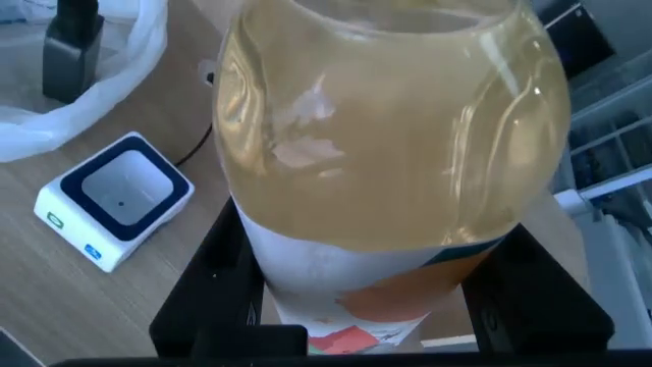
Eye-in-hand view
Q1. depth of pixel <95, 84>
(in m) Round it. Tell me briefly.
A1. The distance from the camera to pixel <95, 84> is 0.39 meters.

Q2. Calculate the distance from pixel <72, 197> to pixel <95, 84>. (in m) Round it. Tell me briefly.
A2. Pixel <72, 197> and pixel <95, 84> sit about 0.15 meters from each other.

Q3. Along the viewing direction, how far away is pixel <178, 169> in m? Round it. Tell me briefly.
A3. Looking through the camera, pixel <178, 169> is about 0.43 meters away.

